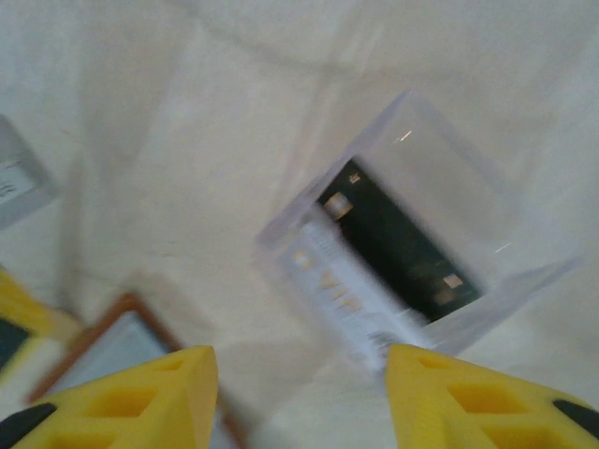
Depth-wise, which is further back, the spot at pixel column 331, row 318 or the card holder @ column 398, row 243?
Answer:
the spot at pixel column 331, row 318
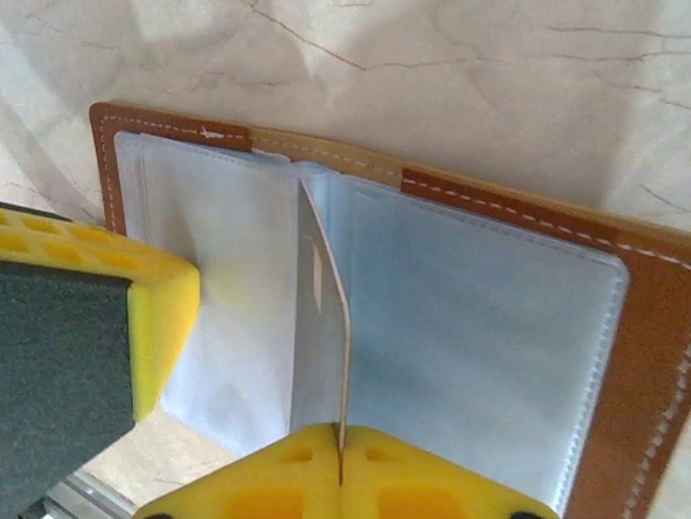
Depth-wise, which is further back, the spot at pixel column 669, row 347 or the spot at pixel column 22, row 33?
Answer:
the spot at pixel column 22, row 33
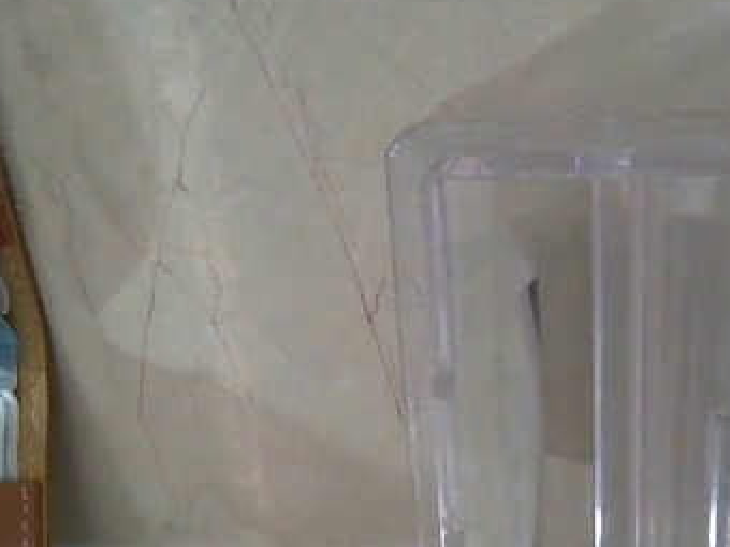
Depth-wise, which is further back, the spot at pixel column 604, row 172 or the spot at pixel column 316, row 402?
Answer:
the spot at pixel column 316, row 402
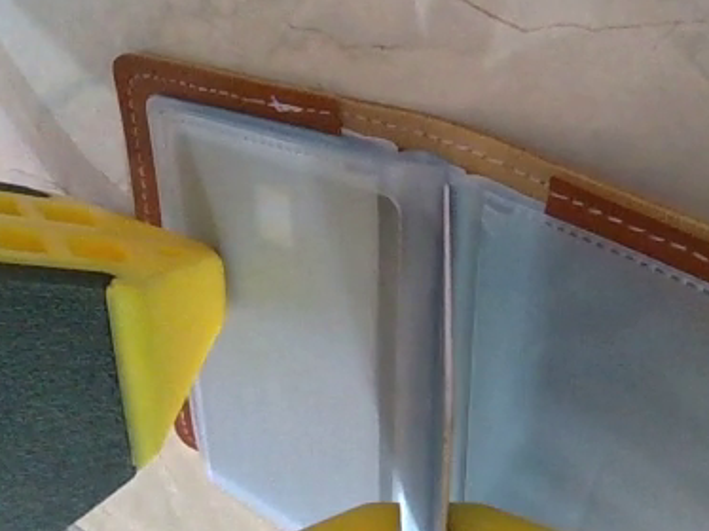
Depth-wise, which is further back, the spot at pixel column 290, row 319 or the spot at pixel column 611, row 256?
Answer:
the spot at pixel column 290, row 319
